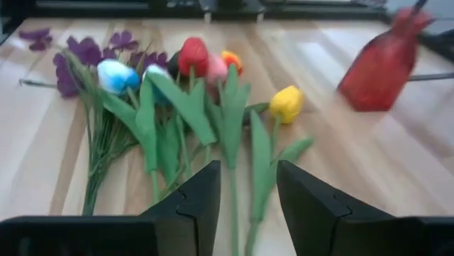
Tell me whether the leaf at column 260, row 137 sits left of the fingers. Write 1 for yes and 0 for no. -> 0
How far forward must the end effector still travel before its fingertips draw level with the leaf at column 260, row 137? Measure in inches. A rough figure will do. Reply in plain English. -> The axial distance from the jaws to the leaf at column 260, row 137 is 4 in.
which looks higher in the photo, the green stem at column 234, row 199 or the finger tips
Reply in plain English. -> The finger tips are higher in the photo.
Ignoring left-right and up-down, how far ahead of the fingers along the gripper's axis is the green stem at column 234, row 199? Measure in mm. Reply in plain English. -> Along the gripper's pointing direction, the green stem at column 234, row 199 lies ahead of the fingertips by 61 mm.
